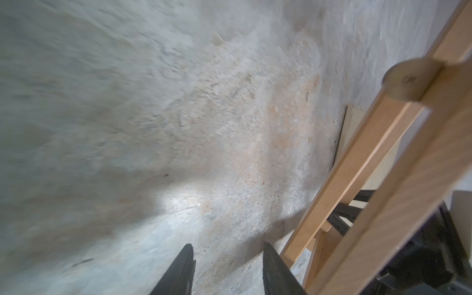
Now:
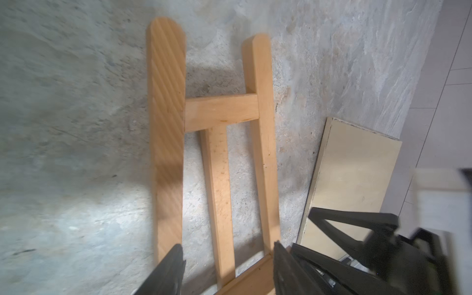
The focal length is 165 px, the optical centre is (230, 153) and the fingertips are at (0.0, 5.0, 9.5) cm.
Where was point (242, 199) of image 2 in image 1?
[275, 192]
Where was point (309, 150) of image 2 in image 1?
[331, 139]
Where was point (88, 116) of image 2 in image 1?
[143, 111]
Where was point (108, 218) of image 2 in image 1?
[160, 220]
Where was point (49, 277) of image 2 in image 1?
[106, 286]
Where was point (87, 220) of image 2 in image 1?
[141, 223]
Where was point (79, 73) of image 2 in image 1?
[134, 64]
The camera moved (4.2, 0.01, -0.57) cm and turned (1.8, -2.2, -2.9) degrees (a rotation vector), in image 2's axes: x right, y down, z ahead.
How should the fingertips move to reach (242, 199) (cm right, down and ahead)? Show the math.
Match in image 1: (275, 192)
Lens distortion: small
Corrected for the turn = (275, 192) rotated by (-1.8, 2.2, 2.9) degrees = (280, 200)
Disparity in x = 280 − 242 = 38 px
Pixels from centre = 280 − 230 = 50 px
Depth = (focal length × move right − pixels from centre × move ahead) ÷ disparity = (165 × 4.2 − 50 × (-0.57)) ÷ 38 = (693 − (-28.5)) ÷ 38 = 721.5 ÷ 38 = 19.0 cm
Right of the camera ≈ 1.4 cm
Down from the camera ≈ 5.0 cm
From the fingertips = (right, down, depth) − fingertips = (1.4, 5.0, 19.0) − (0.0, 5.0, 9.5) = (1.4, 0.0, 9.5) cm
Would closing now pinch that exact spot? no
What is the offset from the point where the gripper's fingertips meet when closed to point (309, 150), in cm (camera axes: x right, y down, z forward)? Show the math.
Match in image 1: (331, 139)
Lens distortion: small
Corrected for the turn = (331, 139) rotated by (-1.8, 2.2, 2.9) degrees = (340, 149)
Disparity in x = 340 − 309 = 31 px
Pixels from centre = 340 − 230 = 110 px
Depth = (focal length × move right − pixels from centre × move ahead) ÷ disparity = (165 × 4.2 − 110 × (-0.57)) ÷ 31 = (693 − (-62.7)) ÷ 31 = 755.7 ÷ 31 = 24.4 cm
Right of the camera = (x − centre x) × depth ÷ focal length = (309 − 230) × 24.4 ÷ 165 = 11.7 cm
Down from the camera = (y − centre y) × depth ÷ focal length = (150 − 153) × 24.4 ÷ 165 = -0.4 cm
From the fingertips = (right, down, depth) − fingertips = (11.7, -0.4, 24.4) − (0.0, 5.0, 9.5) = (11.7, -5.4, 14.9) cm
Would closing now pinch that exact spot? no
